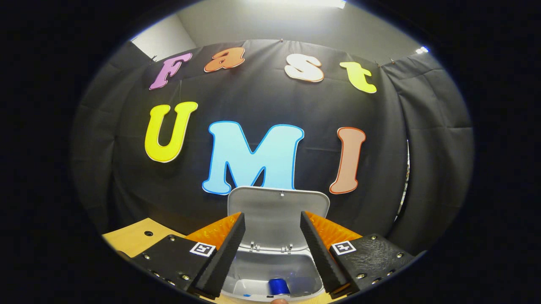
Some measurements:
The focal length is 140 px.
Q1. distance from camera to the spot at x=253, y=183, in centimeters? A rough figure will do. Number only.
A1. 43

Q2. Which is nearer to us in this shot, the spot at x=177, y=237 or the spot at x=289, y=135?
A2. spot at x=177, y=237

Q3. I'm trying to figure out how much farther back the spot at x=339, y=211 is than the spot at x=248, y=251. Any idea, in centimeters? A rough figure will do. Number only.
A3. 25

Q4. How far off is the spot at x=255, y=200 from whoever took this picture, in centimeters? A rough figure will do. Number only.
A4. 22

Q5. What's the range from the camera to the spot at x=333, y=100, in centimeters? A rough figure will do. Number only.
A5. 46

